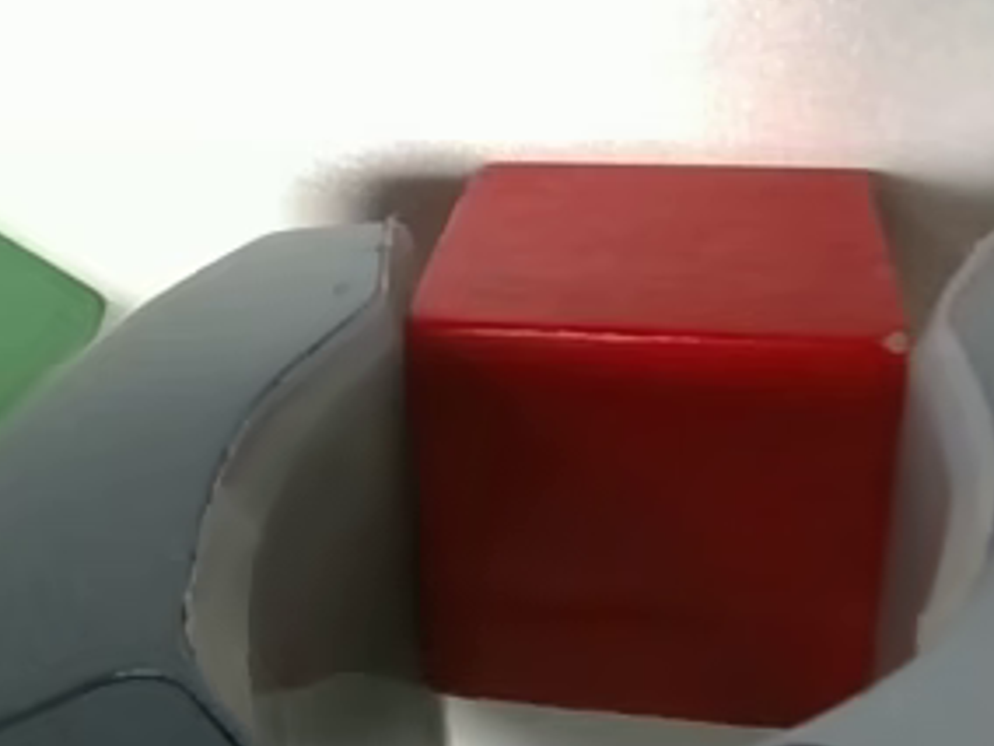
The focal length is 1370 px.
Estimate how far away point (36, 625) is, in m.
0.079
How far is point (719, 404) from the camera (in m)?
0.107
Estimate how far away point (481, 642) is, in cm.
12.3
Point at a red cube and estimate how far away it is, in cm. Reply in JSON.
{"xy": [656, 355], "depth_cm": 10.7}
